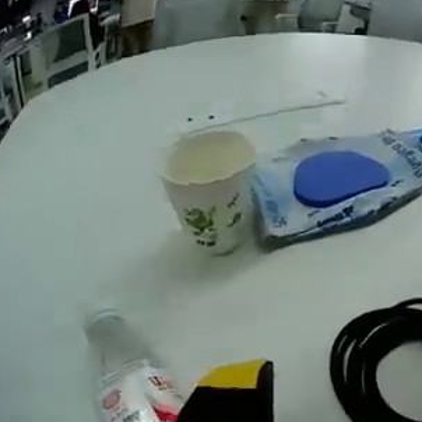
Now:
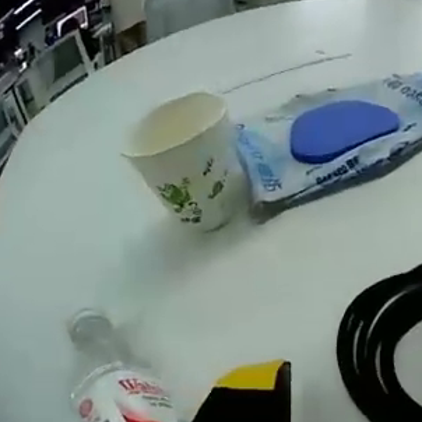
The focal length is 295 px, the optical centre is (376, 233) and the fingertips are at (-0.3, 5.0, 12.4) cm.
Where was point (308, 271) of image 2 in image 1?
[307, 299]
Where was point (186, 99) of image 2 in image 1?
[221, 137]
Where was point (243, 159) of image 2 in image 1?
[255, 195]
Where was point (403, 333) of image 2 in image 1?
[384, 354]
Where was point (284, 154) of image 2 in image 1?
[288, 194]
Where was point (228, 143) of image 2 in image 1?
[248, 180]
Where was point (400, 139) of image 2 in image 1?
[389, 193]
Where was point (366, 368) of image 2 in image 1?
[353, 381]
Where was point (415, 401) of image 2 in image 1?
[394, 410]
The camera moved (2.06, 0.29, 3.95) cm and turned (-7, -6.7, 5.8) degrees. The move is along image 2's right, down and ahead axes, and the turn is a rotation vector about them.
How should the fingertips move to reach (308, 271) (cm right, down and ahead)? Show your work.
In image 1: (307, 299)
Lens distortion: small
With the camera's turn undone = (307, 299) rotated by (7, 6.7, -5.8) degrees = (348, 266)
Parallax in x = 348 - 308 = 40 px
Pixels from centre = 348 - 376 = -28 px
Depth = (focal length · move right - pixels from centre · move ahead) / parallax = (295 · 2.06 - (-28) · 3.95) / 40 = (607.7 - (-110.6)) / 40 = 718.3 / 40 = 18.0 cm
Right of the camera ≈ -4.3 cm
Down from the camera ≈ 2.4 cm
From the fingertips = (right, down, depth) - fingertips = (-4.3, 2.4, 18.0) - (-0.3, 5.0, 12.4) = (-4.0, -2.6, 5.6) cm
If I closed now, would that point be between the fingertips? no
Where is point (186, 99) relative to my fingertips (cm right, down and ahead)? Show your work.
In image 1: (221, 137)
Lens distortion: too large to triangulate
Depth ≈ 15.5 cm
Right of the camera ≈ -13.0 cm
Down from the camera ≈ -9.1 cm
From the fingertips = (right, down, depth) - fingertips = (-13.0, -9.1, 15.5) - (-0.3, 5.0, 12.4) = (-12.7, -14.1, 3.1) cm
If I closed now, would that point be between the fingertips? no
